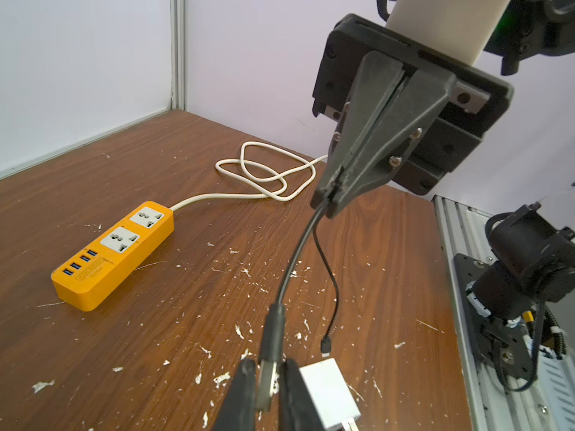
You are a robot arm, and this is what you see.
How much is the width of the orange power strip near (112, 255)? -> 2 inches
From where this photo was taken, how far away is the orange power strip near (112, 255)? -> 13 inches
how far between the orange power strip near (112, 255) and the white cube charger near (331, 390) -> 11 inches
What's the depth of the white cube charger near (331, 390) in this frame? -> 10 inches
